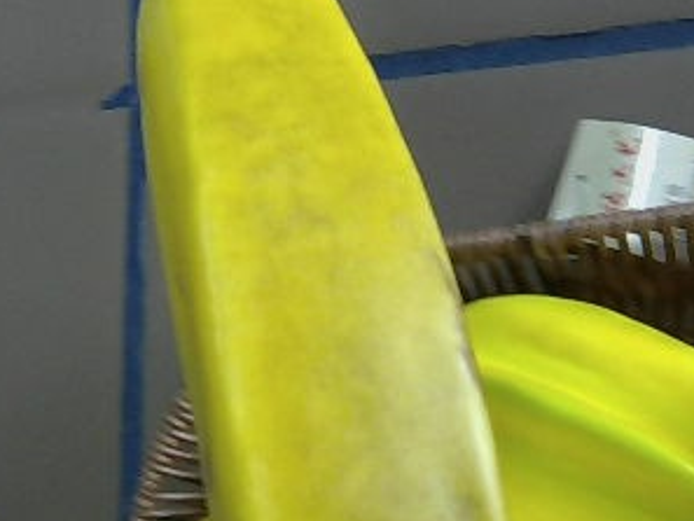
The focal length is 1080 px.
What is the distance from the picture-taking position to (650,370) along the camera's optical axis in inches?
11.18

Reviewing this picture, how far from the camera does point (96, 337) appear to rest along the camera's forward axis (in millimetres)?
438

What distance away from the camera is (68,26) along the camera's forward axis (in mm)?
457

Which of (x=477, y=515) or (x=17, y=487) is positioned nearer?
(x=477, y=515)

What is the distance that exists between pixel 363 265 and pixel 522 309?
17.1 centimetres

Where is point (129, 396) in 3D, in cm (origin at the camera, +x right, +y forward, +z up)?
(-8.6, 42.9, -5.4)

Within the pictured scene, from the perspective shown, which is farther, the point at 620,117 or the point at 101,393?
the point at 101,393

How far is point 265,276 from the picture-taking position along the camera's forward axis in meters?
0.132

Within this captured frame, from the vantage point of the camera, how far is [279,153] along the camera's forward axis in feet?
0.459

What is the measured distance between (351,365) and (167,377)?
30.6cm

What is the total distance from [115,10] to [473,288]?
0.698 feet

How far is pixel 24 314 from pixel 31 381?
0.028 m

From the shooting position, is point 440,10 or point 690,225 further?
point 440,10

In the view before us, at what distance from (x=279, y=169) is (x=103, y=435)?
31.7 cm

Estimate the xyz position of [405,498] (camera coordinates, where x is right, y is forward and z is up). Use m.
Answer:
(0.006, 0.124, -0.026)

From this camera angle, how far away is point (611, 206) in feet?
1.176

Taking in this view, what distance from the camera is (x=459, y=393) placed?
0.131m

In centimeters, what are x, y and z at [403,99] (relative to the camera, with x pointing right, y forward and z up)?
(2.1, 40.0, 6.0)

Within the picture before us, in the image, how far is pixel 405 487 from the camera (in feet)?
0.409

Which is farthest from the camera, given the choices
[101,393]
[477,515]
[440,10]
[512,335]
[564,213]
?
[101,393]

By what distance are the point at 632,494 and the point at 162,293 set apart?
0.212 meters

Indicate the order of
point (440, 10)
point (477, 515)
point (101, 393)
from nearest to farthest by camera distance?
point (477, 515), point (440, 10), point (101, 393)

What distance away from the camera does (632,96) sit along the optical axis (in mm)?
370
